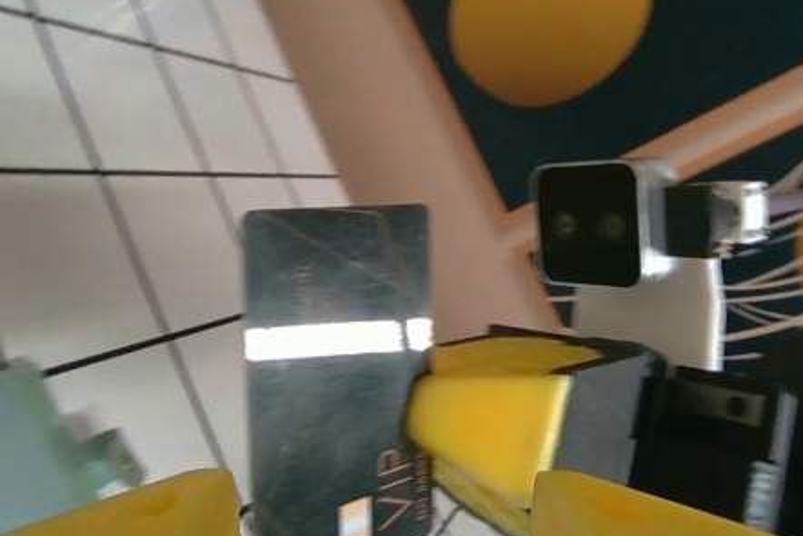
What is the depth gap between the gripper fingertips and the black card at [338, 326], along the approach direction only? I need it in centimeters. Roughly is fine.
Looks like 7 cm.
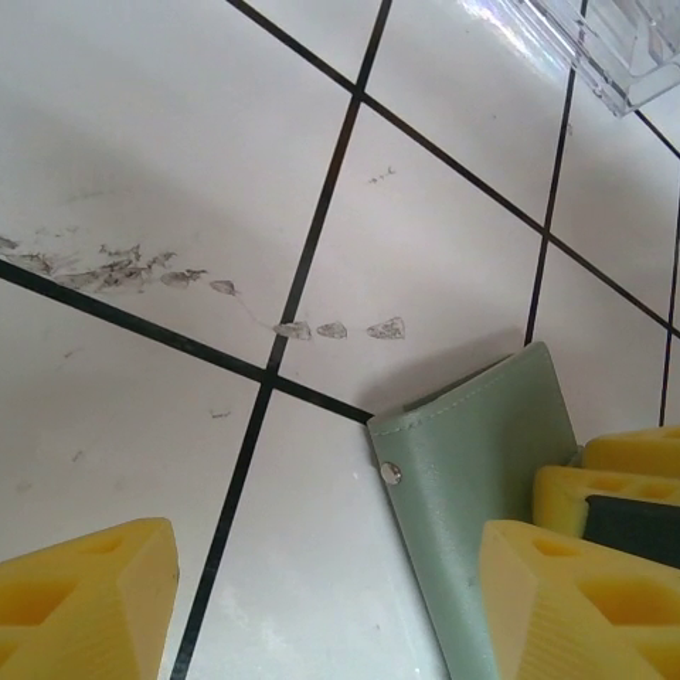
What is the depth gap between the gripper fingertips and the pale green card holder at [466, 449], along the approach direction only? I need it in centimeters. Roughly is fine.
Looks like 6 cm.
